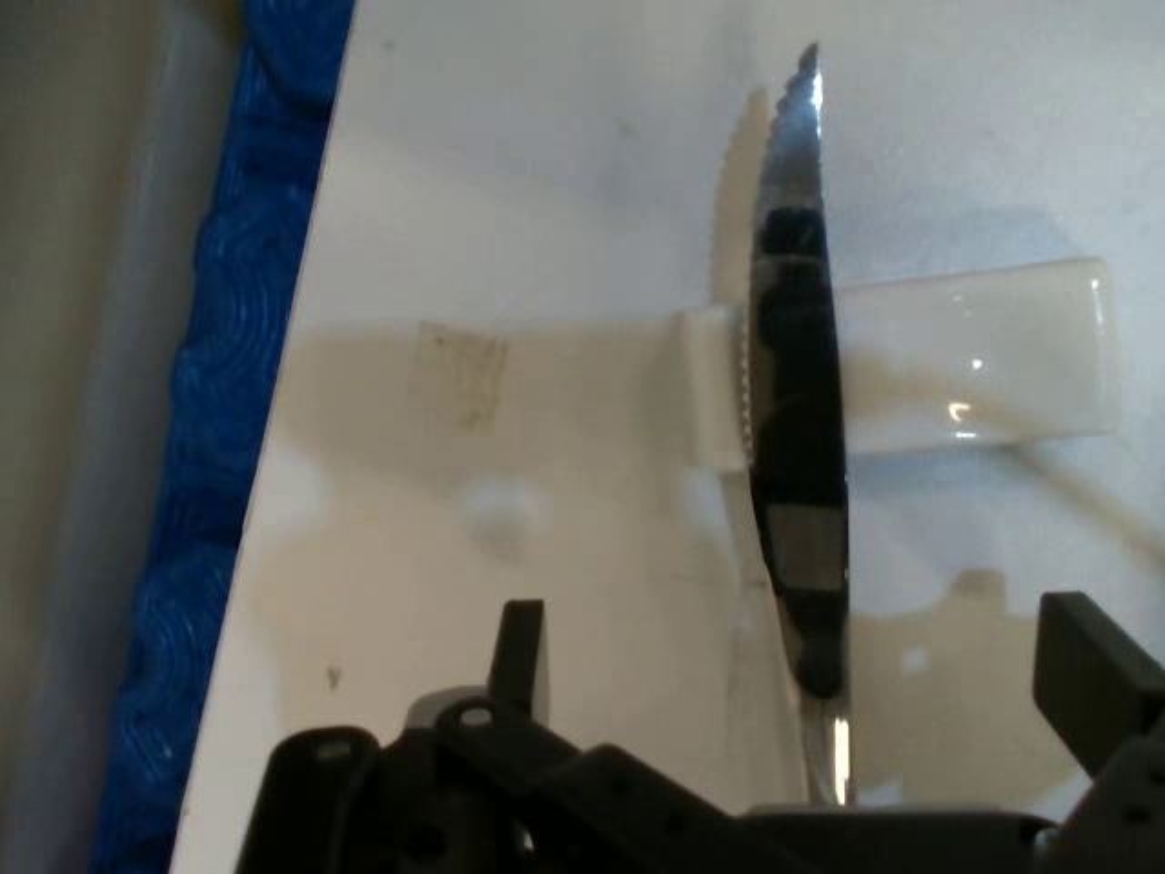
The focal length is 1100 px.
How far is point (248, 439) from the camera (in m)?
0.454
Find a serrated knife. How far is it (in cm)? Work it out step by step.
Position in the image: (798, 365)
Edges: (744, 428), (842, 423)
Size in the image = √((842 − 744)² + (428 − 423)²) = 98 px
Real size ≈ 1.7 cm
Depth = focal length × real size ÷ size in the image = 1100 × 1.7 ÷ 98 = 19.1 cm
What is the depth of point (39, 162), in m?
0.396
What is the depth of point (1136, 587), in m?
0.211
